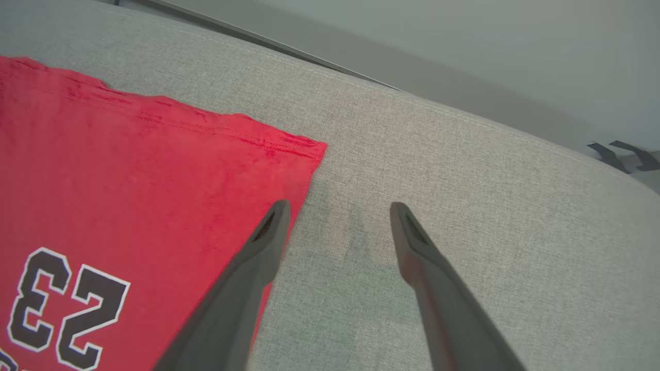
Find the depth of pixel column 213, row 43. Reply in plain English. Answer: Its depth is about 8.7 inches.
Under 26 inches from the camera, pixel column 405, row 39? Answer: yes
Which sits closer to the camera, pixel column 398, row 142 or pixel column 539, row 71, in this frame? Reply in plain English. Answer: Pixel column 398, row 142, I think.
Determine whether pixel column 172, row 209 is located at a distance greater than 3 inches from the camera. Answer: yes
